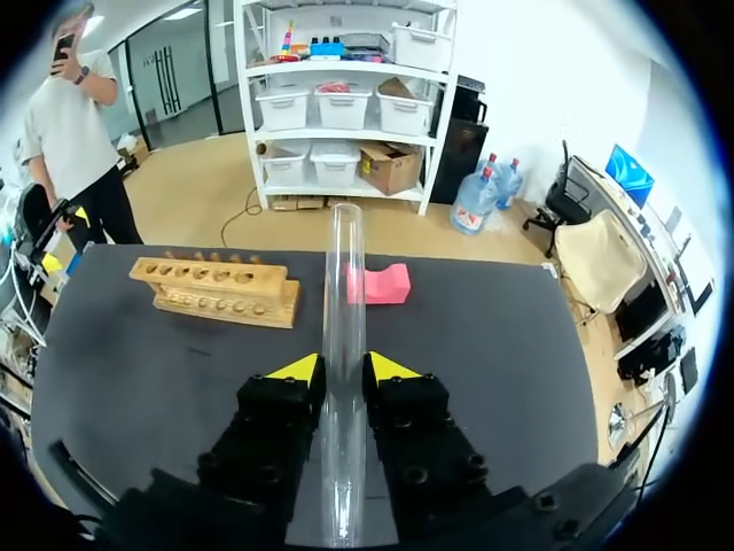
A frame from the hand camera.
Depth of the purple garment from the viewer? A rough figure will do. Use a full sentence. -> I can't tell, because I don't see any purple garment.
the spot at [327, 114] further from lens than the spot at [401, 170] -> no
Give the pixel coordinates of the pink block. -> [381, 284]
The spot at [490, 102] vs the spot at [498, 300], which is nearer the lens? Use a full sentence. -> The spot at [490, 102] and the spot at [498, 300] differ in depth, and the closer of them is the spot at [498, 300].
